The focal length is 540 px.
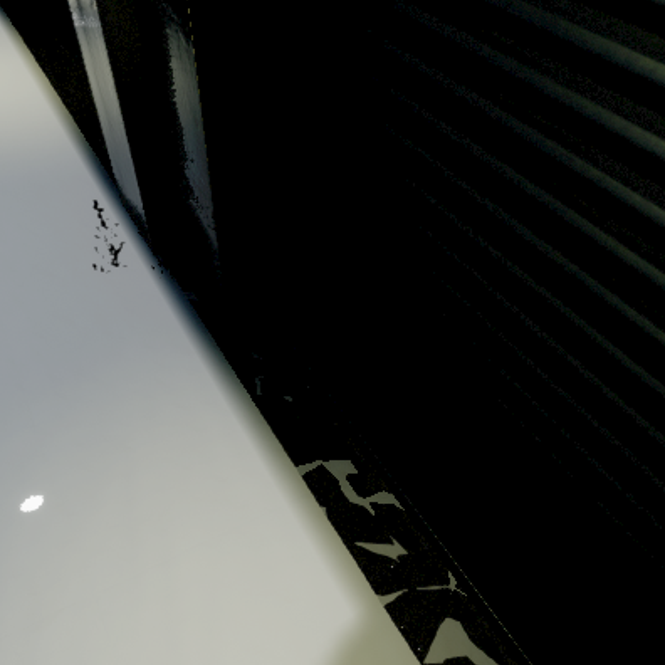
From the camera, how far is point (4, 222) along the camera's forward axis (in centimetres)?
506

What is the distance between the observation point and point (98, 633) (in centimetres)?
251

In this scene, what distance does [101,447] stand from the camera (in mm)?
3345

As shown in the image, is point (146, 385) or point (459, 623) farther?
point (146, 385)

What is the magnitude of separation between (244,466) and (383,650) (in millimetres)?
1360

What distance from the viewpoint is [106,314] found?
4242 mm

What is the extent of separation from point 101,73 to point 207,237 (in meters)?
1.37

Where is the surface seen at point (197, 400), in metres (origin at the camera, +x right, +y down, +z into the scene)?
(-0.90, 0.48, 3.65)

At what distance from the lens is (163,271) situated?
185 inches

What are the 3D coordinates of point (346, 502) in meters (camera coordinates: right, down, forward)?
(0.09, 1.09, 3.27)

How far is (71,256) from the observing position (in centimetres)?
476

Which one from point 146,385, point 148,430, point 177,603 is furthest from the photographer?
point 146,385

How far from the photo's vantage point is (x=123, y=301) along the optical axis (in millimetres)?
4387

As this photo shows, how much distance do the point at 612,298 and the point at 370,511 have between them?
2147 mm

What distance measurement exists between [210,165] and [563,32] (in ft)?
7.64

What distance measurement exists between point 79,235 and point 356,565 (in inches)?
148

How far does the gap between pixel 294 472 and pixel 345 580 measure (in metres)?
0.75

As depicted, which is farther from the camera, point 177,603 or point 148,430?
point 148,430

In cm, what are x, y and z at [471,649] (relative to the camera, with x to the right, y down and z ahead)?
(74, 170, 262)

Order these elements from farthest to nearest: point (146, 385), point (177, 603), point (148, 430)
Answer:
1. point (146, 385)
2. point (148, 430)
3. point (177, 603)

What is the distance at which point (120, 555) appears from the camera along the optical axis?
283 cm

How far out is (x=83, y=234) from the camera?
4993 mm
